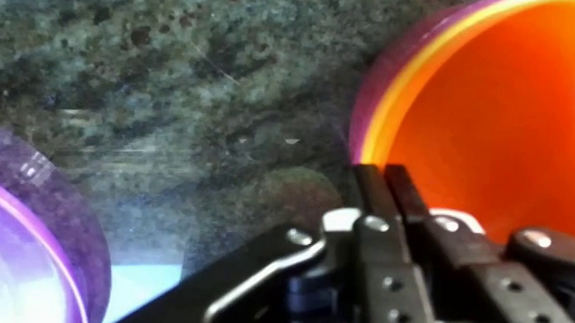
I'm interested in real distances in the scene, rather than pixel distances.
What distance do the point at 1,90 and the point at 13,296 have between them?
101mm

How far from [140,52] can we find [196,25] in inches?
1.00

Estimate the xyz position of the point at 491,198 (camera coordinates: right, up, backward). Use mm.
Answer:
(87, -16, -239)

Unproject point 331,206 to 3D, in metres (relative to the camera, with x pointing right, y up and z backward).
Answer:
(0.021, -0.021, -0.259)

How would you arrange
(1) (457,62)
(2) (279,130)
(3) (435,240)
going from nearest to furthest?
(3) (435,240) < (1) (457,62) < (2) (279,130)

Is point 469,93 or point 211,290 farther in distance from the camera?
point 469,93

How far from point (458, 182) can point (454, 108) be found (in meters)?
0.034

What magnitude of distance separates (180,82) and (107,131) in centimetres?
3.9

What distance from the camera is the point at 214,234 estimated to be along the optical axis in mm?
261

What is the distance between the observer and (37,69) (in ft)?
0.723

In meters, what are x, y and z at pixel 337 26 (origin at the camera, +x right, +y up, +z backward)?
(0.020, 0.055, -0.222)

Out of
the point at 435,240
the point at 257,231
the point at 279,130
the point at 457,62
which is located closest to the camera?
the point at 435,240

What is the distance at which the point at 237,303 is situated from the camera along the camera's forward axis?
0.100 meters

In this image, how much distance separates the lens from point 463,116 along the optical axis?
22.6cm

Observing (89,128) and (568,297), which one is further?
(89,128)

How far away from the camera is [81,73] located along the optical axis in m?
0.222

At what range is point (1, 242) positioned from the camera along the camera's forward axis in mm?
248

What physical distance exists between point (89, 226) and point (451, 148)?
0.165 meters

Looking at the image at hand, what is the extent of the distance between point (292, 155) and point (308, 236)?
0.407 feet

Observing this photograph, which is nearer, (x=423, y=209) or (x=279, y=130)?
(x=423, y=209)

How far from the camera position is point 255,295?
10.5 cm

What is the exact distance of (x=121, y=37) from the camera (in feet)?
0.713

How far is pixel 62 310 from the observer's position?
26.2 cm
